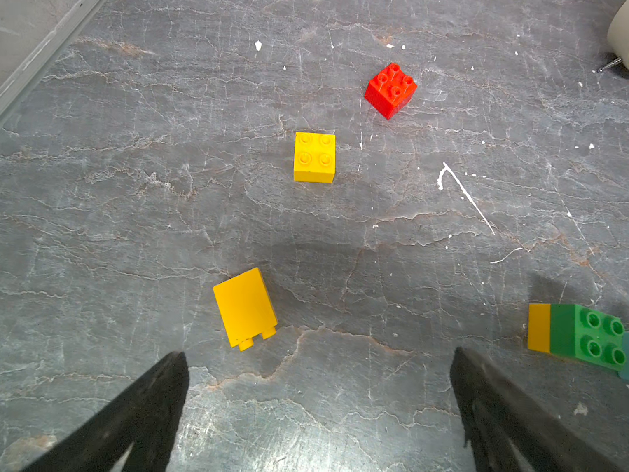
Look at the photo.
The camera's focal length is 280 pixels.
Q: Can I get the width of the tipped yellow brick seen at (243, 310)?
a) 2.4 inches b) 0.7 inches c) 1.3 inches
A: c
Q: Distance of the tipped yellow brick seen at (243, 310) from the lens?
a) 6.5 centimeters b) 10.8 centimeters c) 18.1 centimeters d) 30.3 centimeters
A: c
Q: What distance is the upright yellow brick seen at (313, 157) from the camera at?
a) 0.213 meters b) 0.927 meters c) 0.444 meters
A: a
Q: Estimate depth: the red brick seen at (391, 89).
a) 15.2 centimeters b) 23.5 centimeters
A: b
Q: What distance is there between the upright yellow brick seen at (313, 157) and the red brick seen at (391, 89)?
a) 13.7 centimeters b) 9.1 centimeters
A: b
